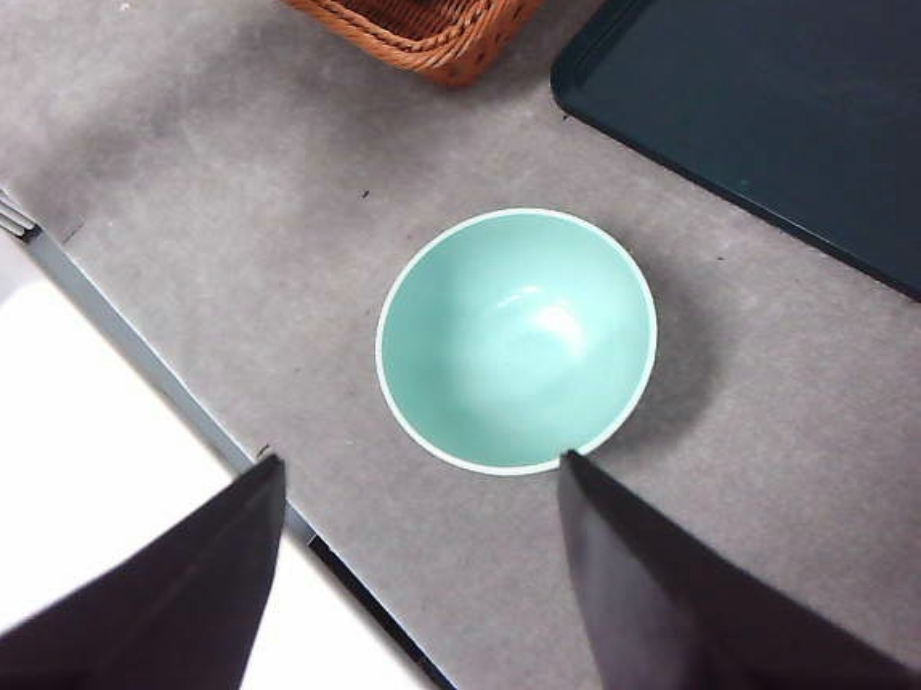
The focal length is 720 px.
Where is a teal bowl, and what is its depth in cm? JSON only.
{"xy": [515, 337], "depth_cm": 36.2}
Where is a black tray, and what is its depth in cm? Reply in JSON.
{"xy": [751, 56], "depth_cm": 38.1}
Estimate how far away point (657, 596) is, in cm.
8.2
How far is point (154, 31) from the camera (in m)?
0.551
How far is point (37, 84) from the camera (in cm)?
57.1
